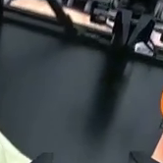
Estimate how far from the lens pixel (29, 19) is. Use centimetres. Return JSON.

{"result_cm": 86.9}

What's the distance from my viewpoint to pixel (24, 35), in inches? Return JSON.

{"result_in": 32.2}

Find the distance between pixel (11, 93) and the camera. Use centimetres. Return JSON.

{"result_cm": 63.9}

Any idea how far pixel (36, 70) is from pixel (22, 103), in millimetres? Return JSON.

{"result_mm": 119}

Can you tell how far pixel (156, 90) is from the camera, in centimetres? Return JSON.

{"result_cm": 75.4}

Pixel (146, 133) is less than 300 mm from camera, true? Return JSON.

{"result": false}

